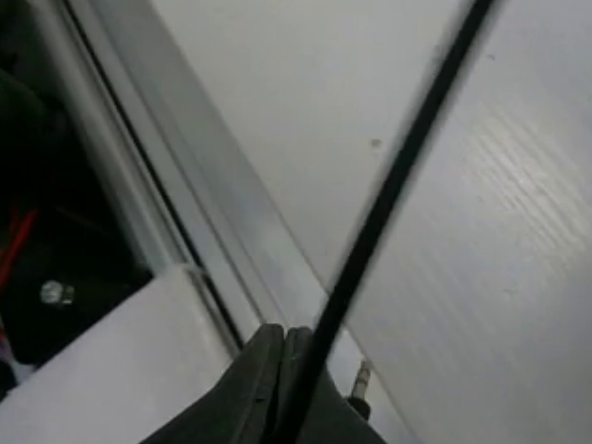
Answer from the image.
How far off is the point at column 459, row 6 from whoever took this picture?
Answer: Its depth is about 0.277 meters.
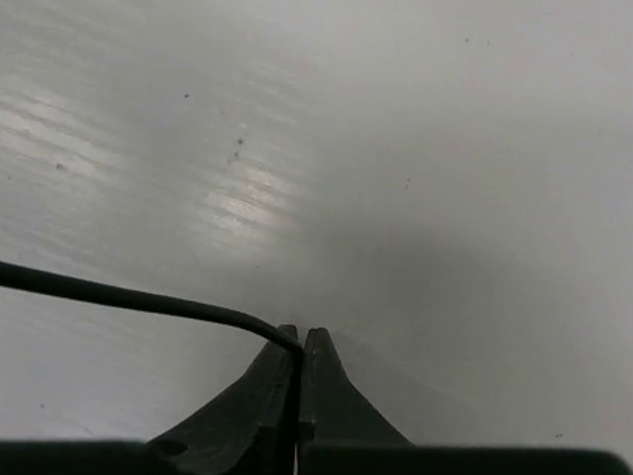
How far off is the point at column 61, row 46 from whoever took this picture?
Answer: Its depth is about 0.149 meters.
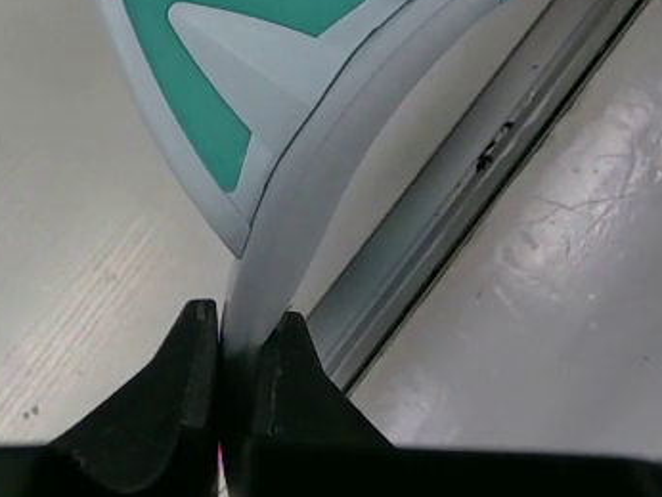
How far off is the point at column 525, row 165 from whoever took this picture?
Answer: Its depth is about 0.420 meters.
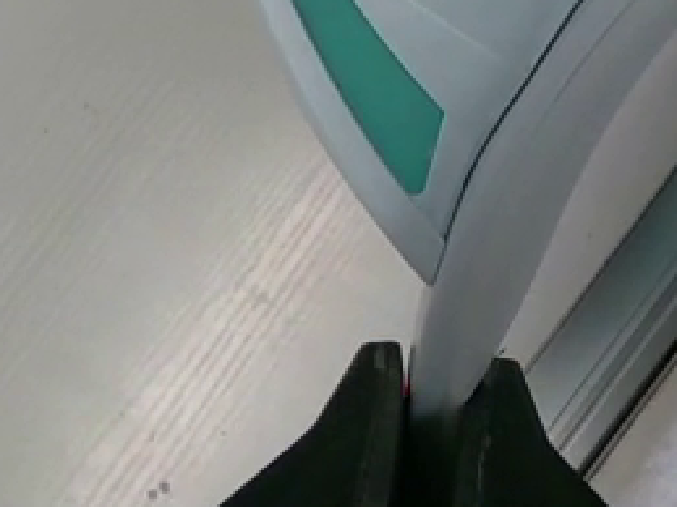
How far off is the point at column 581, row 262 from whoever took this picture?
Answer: Its depth is about 0.371 meters.
